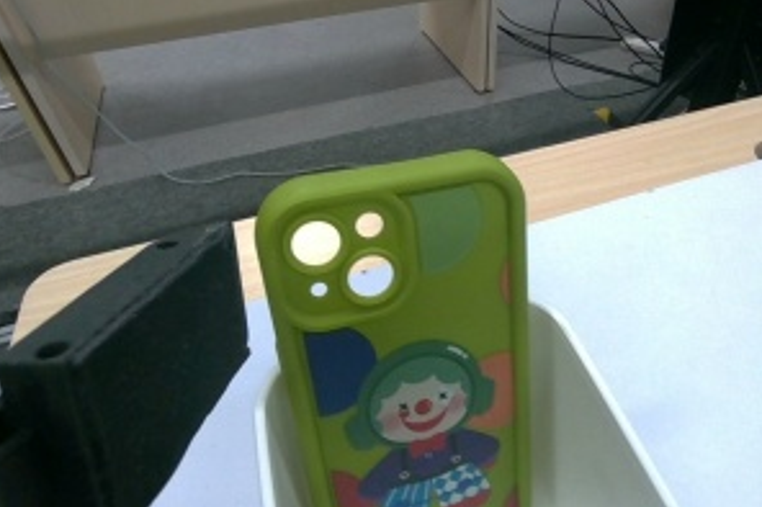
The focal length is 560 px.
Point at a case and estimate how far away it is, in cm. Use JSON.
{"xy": [498, 279], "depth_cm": 17.0}
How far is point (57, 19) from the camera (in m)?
1.29
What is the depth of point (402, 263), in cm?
15.6
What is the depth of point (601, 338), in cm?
29.7
